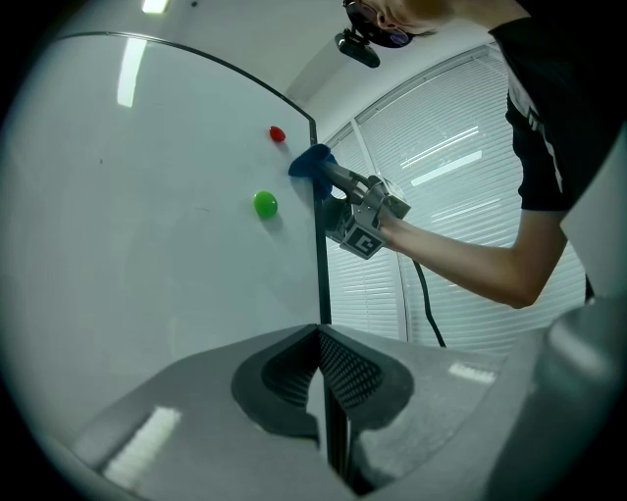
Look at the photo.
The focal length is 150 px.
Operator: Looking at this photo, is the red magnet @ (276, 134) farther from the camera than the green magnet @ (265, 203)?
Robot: Yes.
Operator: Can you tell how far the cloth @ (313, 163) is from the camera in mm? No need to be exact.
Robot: 208 mm.
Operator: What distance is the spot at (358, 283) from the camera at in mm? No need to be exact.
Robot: 705 mm.
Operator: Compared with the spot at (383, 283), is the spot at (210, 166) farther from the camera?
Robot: No.
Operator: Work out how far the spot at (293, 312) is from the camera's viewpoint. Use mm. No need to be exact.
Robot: 160 mm.
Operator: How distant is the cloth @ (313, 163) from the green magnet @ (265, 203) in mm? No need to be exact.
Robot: 113 mm.
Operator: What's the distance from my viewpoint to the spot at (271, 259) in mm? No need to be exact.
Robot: 156 mm.
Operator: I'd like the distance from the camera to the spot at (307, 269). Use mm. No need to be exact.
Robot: 185 mm.
